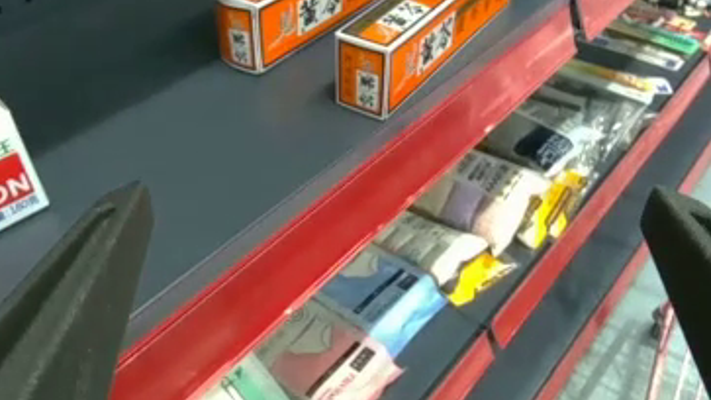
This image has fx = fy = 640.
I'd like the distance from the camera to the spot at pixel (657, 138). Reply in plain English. Seen from the camera, the spot at pixel (657, 138) lies at a depth of 109.9 centimeters.
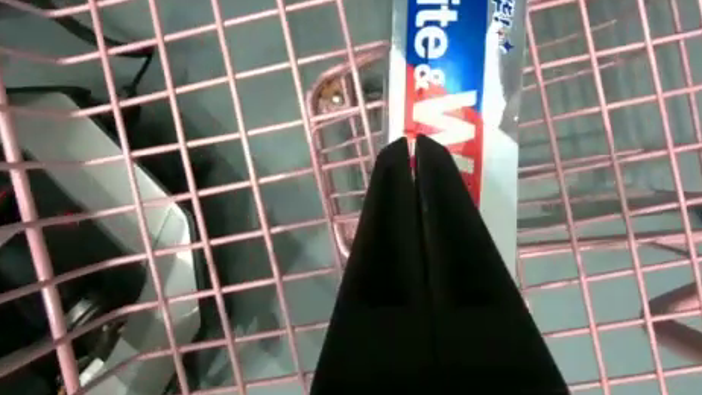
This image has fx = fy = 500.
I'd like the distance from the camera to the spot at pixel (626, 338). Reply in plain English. Seen from the camera, the spot at pixel (626, 338) lies at a depth of 78.1 centimeters.
